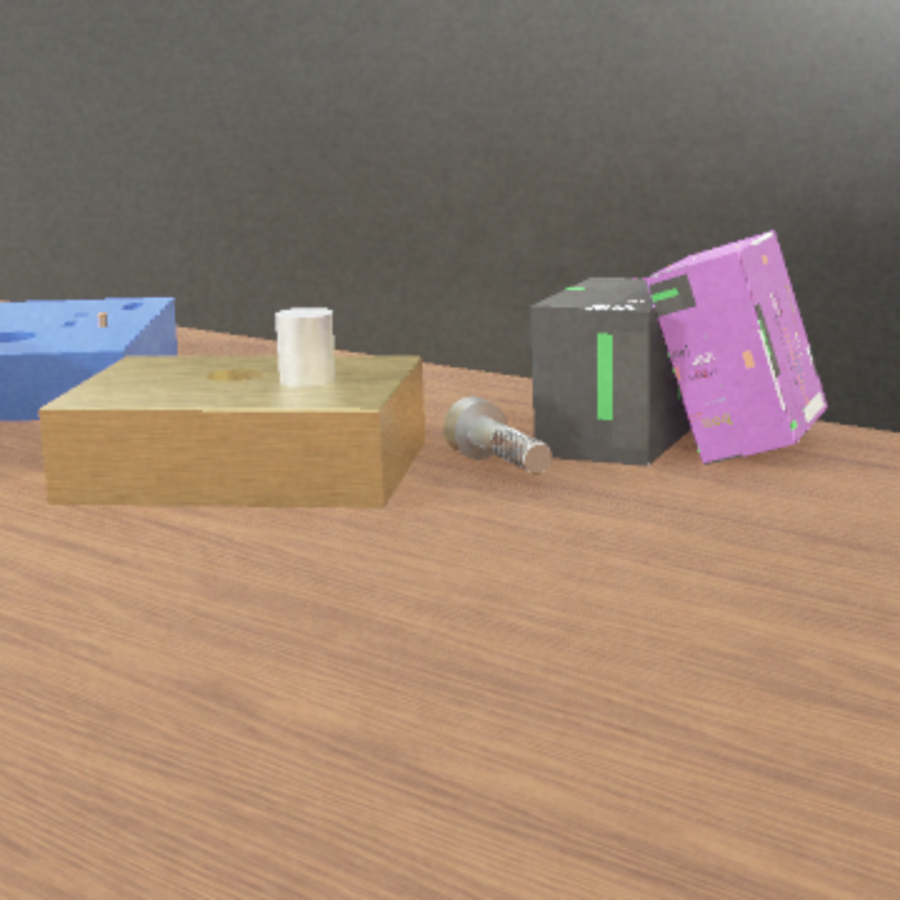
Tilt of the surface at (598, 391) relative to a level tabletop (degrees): 90
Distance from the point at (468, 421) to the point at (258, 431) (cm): 9.1
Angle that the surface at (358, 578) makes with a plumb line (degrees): 90
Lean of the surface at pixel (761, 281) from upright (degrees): 17
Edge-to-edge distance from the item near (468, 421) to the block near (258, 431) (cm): 1.1
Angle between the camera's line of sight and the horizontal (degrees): 15
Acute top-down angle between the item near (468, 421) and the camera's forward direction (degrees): 24
